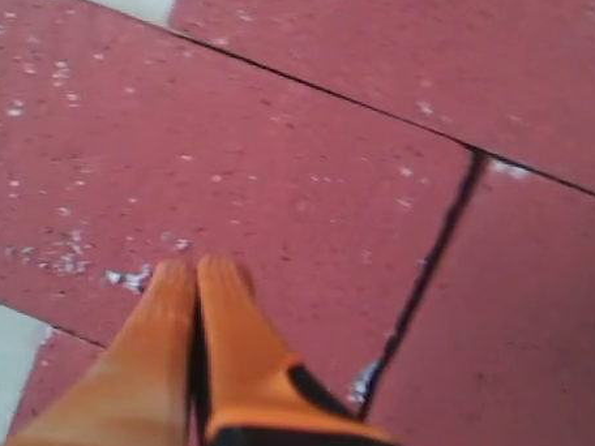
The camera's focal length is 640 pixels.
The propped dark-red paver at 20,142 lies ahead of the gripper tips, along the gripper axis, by 12.7 centimetres.
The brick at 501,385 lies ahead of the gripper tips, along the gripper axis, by 8.5 centimetres.
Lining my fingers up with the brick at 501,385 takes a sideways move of 10.9 centimetres right.
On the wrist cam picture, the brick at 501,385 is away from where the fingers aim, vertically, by 9.4 centimetres down.
